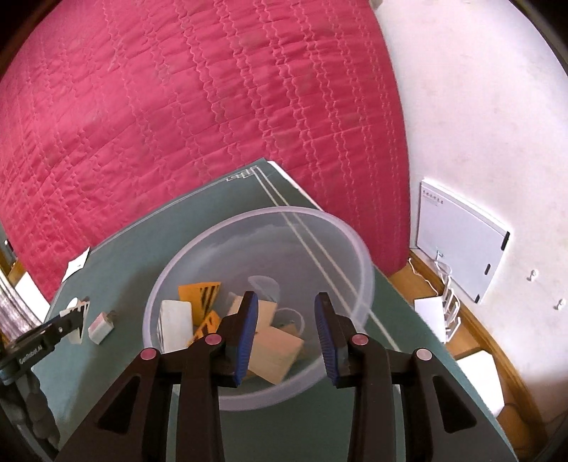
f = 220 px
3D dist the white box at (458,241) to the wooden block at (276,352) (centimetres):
76.8
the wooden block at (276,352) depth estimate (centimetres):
14.1
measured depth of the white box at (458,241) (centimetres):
59.4
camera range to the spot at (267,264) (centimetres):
24.4
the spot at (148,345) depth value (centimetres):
15.3
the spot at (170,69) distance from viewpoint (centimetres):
36.9
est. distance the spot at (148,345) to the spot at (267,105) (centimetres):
56.6
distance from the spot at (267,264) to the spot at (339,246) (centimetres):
8.1
